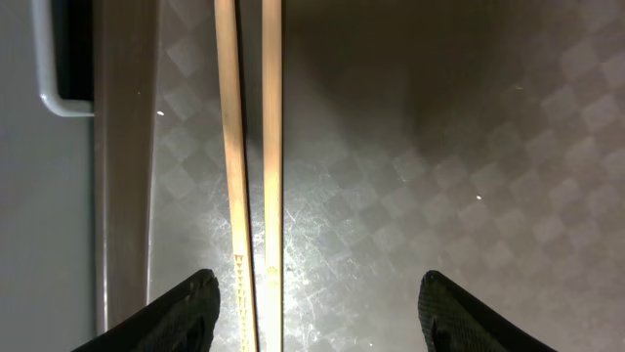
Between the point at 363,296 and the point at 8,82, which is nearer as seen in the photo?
the point at 8,82

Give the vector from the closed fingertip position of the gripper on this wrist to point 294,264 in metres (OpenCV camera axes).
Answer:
(-0.009, 0.008, 0.056)

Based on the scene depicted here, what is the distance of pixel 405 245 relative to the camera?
0.149 m

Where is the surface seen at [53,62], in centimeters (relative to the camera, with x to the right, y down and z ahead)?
(-8.0, -3.5, 9.6)

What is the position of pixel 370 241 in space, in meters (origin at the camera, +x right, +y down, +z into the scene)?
(0.026, 0.030, 0.148)

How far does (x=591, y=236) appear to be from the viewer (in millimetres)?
147

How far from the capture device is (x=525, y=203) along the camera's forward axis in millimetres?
142

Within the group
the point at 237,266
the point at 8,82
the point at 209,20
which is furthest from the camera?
the point at 237,266

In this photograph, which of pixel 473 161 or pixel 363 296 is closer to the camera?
pixel 473 161

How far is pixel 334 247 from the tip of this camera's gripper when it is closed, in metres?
0.055

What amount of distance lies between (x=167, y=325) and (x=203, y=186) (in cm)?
7.7

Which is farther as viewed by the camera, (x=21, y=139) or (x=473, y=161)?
(x=473, y=161)

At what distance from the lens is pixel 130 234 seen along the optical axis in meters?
0.141

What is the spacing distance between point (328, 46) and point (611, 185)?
13.8 centimetres

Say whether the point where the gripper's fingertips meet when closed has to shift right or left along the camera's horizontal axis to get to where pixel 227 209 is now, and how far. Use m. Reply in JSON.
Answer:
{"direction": "left", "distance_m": 0.038}

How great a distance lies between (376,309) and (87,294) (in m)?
0.133

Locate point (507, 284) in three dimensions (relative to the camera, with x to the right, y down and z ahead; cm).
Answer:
(9.5, 5.3, 15.5)

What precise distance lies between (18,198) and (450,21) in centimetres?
15.8

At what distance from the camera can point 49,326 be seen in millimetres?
119

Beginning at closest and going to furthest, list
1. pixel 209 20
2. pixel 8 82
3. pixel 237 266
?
pixel 8 82, pixel 209 20, pixel 237 266

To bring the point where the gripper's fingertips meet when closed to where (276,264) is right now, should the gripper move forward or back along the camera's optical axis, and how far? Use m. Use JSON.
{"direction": "forward", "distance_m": 0.055}

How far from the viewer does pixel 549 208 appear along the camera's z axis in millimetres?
143

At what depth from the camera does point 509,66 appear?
4.89 inches

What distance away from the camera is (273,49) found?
0.121m

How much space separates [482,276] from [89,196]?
0.179 meters

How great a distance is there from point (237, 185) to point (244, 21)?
65 mm

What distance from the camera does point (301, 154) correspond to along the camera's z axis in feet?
0.444
